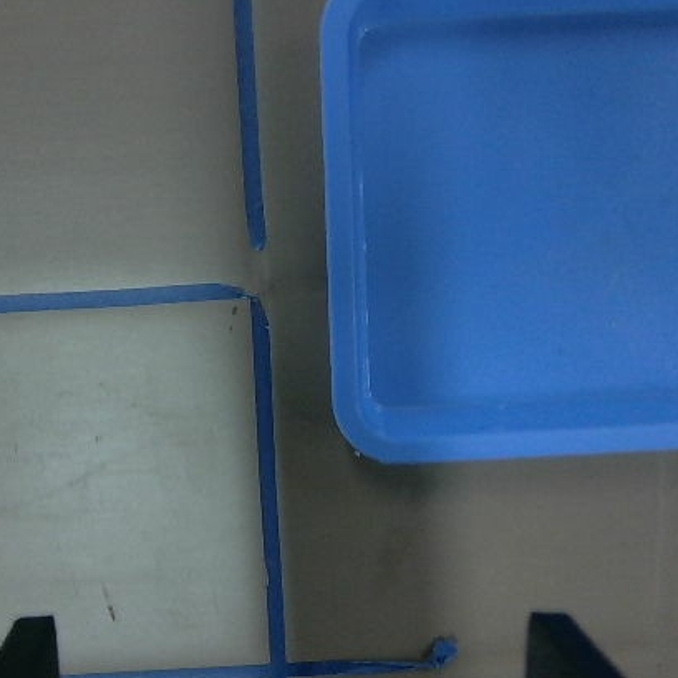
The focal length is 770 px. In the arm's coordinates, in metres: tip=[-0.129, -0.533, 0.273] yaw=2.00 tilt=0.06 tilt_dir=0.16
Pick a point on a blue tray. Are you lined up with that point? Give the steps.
Blue tray: pixel (542, 115)
Where the gripper would land: (265, 361)
Offset right in the image ~ 0.156 m
Offset up in the image ~ 0.140 m
Image right, in the arm's axes = (cos(yaw), sin(yaw)) = (cos(2.00), sin(2.00)) = (-0.416, 0.909)
Image up, in the arm's axes = (-sin(yaw), cos(yaw)) = (-0.909, -0.416)
Move = offset right * image right + offset up * image up = 0.156 * (-0.416, 0.909) + 0.140 * (-0.909, -0.416) = (-0.192, 0.084) m
New position = tip + move = (-0.129, -0.533) + (-0.192, 0.084) = (-0.321, -0.449) m
Length of the move = sqrt((-0.192)**2 + 0.084**2) = 0.210 m
Lined up (within 0.02 m)? 0.210 >= 0.02, so no
